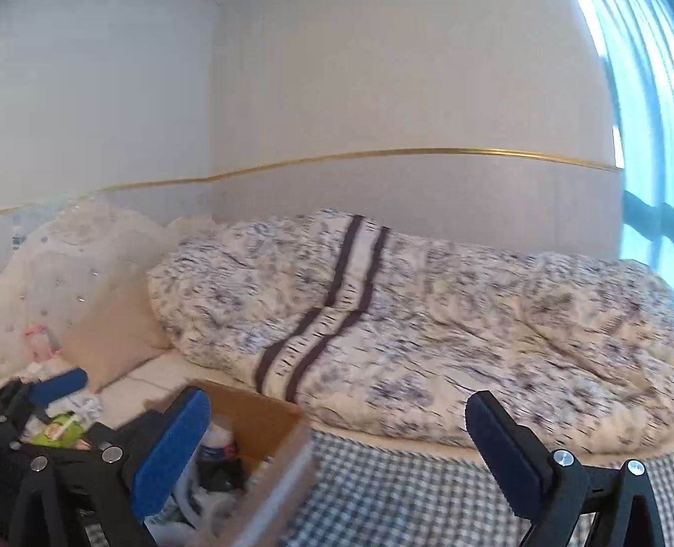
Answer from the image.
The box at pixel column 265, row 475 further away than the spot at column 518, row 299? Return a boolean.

false

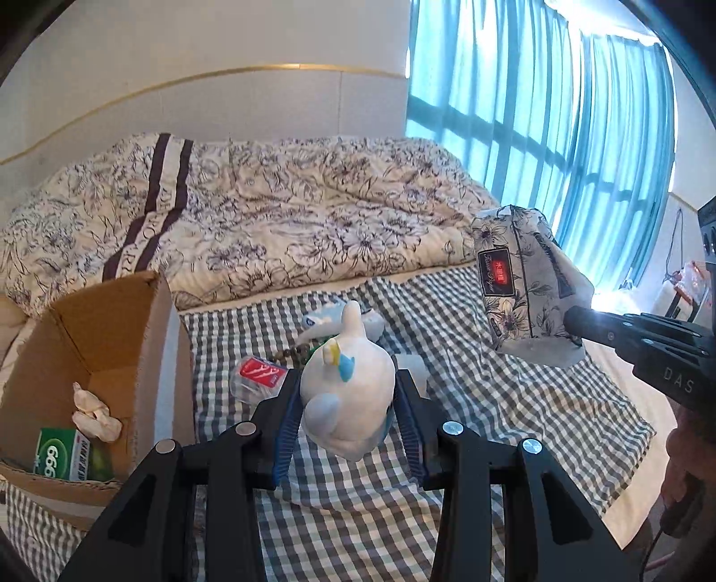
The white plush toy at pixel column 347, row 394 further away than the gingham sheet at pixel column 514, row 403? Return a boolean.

false

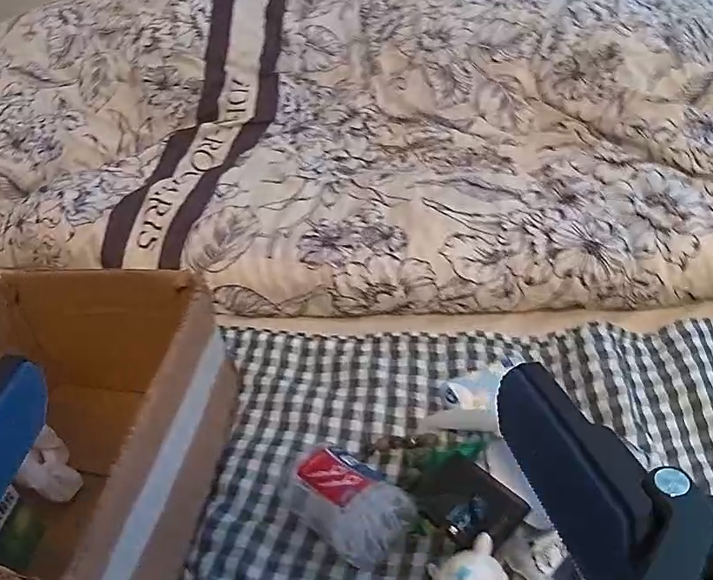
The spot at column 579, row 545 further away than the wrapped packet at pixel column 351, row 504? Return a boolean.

false

